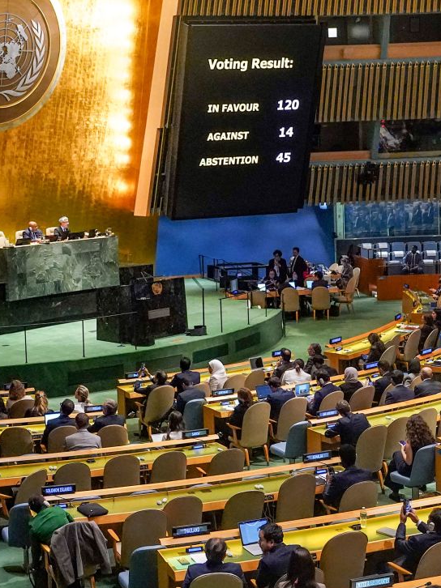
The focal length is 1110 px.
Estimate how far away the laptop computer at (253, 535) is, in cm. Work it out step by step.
Edges: (253, 520), (253, 555)
True size ≈ 27.5 cm
Apparent size = 555 − 520 = 35 px
Depth = focal length × true size ÷ apparent size = 1110 × 27.5 ÷ 35 = 872.1 cm
